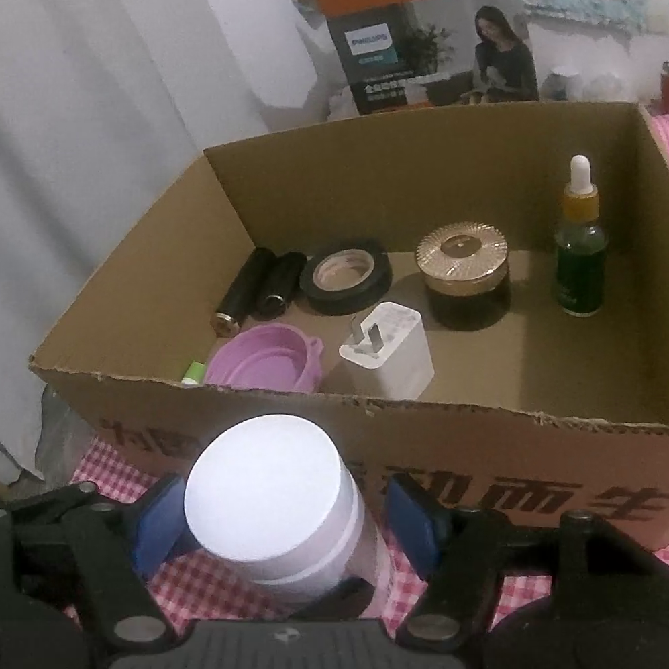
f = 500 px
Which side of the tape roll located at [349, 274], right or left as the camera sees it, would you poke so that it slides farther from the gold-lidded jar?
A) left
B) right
B) right
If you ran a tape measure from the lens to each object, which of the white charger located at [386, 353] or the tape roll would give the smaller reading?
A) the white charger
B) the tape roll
A) the white charger
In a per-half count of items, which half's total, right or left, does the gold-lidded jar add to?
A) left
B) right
B) right
